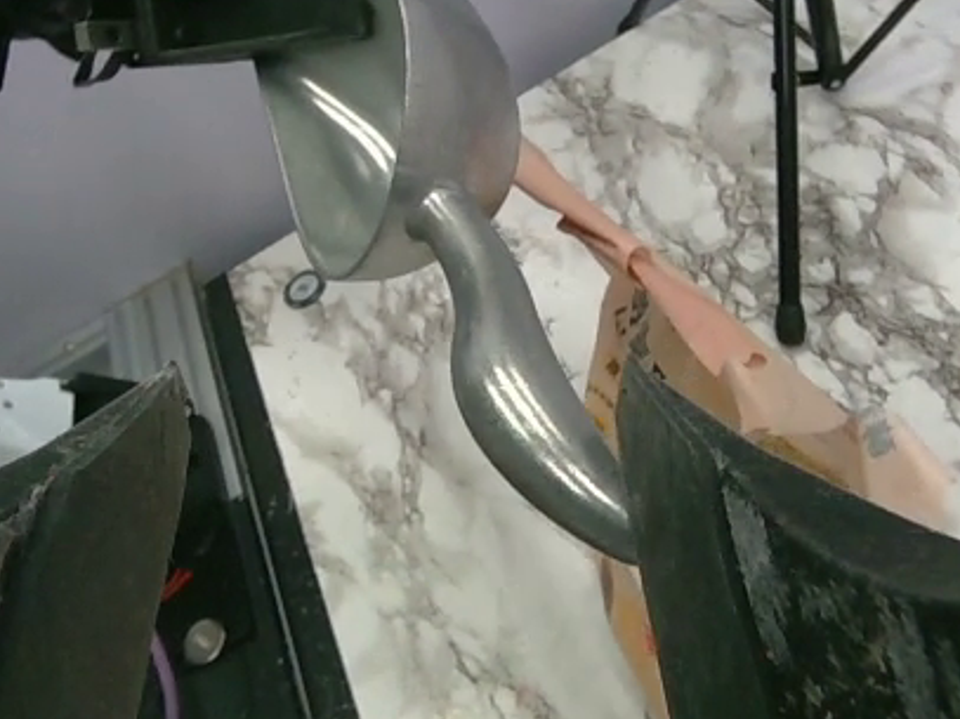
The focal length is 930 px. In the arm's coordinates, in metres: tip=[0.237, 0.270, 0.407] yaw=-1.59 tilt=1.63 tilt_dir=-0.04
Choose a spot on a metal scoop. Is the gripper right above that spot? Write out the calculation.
Metal scoop: pixel (395, 126)
Spot straight below the gripper: below the picture
Gap right in the picture ≈ -0.005 m
Gap up in the picture ≈ 0.076 m
Picture right, in the arm's axes = (cos(yaw), sin(yaw)) = (cos(-1.59), sin(-1.59)) = (-0.019, -1.000)
Picture up, in the arm's axes = (-sin(yaw), cos(yaw)) = (1.000, -0.019)
Move = gap right × picture right + gap up × picture up = -0.005 × (-0.019, -1.000) + 0.076 × (1.000, -0.019) = (0.076, 0.004) m
Target = tip + move = (0.237, 0.270) + (0.076, 0.004) = (0.313, 0.274) m
Length of the move = √(0.076² + 0.004²) = 0.076 m
Lined up (within 0.02 m)? 0.076 ≥ 0.02, so no
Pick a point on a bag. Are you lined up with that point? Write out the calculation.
Bag: pixel (699, 347)
Spot straight below the gripper: below the picture
Gap right in the picture ≈ 0.044 m
Gap up in the picture ≈ 0.067 m
Picture right, in the arm's axes = (cos(yaw), sin(yaw)) = (cos(-1.59), sin(-1.59)) = (-0.019, -1.000)
Picture up, in the arm's axes = (-sin(yaw), cos(yaw)) = (1.000, -0.019)
Move = gap right × picture right + gap up × picture up = 0.044 × (-0.019, -1.000) + 0.067 × (1.000, -0.019) = (0.066, -0.045) m
Target = tip + move = (0.237, 0.270) + (0.066, -0.045) = (0.303, 0.225) m
Length of the move = √(0.066² + (-0.045)²) = 0.080 m
Lined up (within 0.02 m)? 0.080 ≥ 0.02, so no
